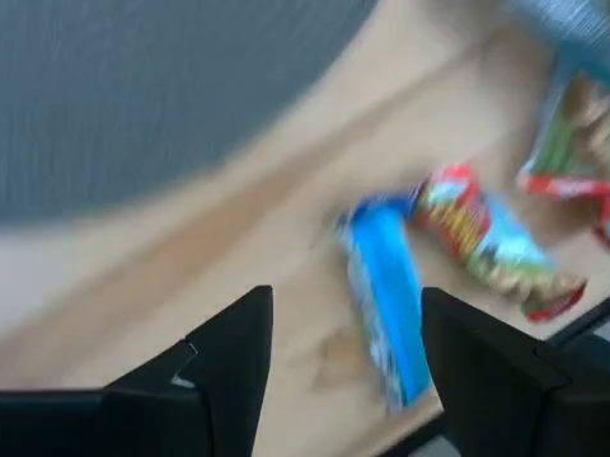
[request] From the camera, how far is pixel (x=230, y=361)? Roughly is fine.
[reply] Around 3in.
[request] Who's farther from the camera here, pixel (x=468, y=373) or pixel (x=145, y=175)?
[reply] Pixel (x=145, y=175) sits farther back.
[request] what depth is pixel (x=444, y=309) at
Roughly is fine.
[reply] That's 4in.
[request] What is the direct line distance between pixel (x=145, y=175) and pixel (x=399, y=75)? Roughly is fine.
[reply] That's roughly 5in.
